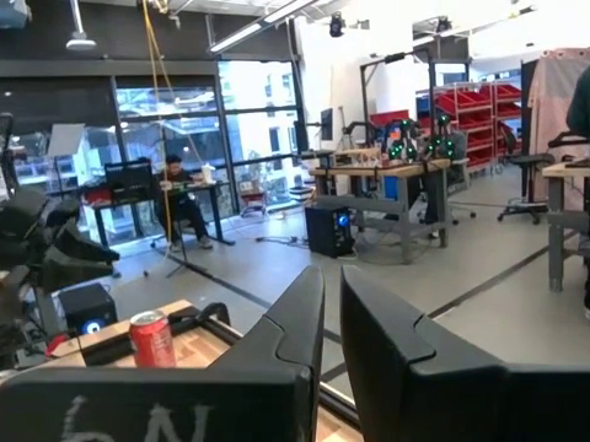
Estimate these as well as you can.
distance from camera to pixel column 508, row 220?
1) 4.02 m
2) 8.61 m
Answer: 1
Check whether the distance from the camera to pixel column 139, row 344 exceeds 0.35 m.
1) Yes
2) No
Answer: 1
Do you think pixel column 498, row 341 or pixel column 33, row 44 is closer to the camera?
1) pixel column 498, row 341
2) pixel column 33, row 44
Answer: 1
